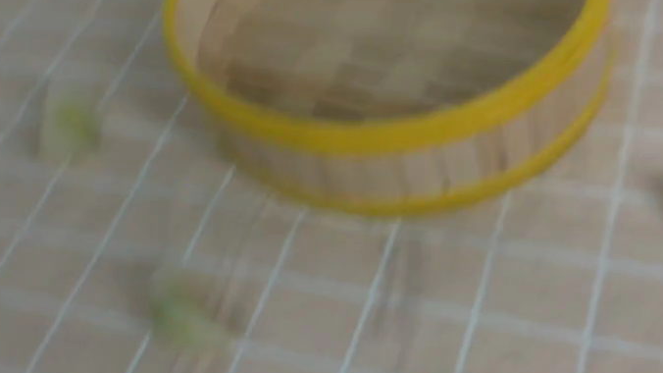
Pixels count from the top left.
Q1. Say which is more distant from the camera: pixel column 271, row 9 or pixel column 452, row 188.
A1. The farther one is pixel column 271, row 9.

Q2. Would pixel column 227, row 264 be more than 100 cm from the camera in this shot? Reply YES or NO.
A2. NO

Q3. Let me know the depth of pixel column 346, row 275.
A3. Roughly 44.1 cm.

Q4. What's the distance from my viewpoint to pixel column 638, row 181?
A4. Looks like 44.0 cm.

